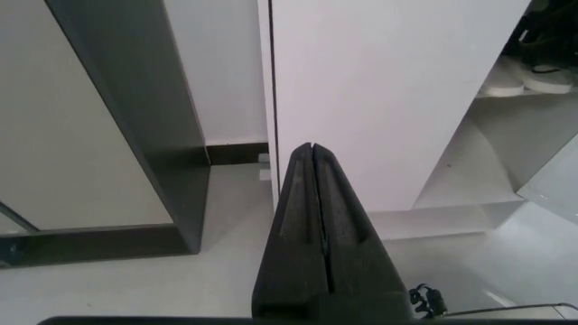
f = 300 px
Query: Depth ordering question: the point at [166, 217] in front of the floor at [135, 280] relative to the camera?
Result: Yes.
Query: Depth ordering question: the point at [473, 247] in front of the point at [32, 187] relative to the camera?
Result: No.
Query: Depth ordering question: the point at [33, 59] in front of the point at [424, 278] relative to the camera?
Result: Yes.
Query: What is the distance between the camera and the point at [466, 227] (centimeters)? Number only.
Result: 64.7
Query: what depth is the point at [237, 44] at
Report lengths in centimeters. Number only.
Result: 57.4
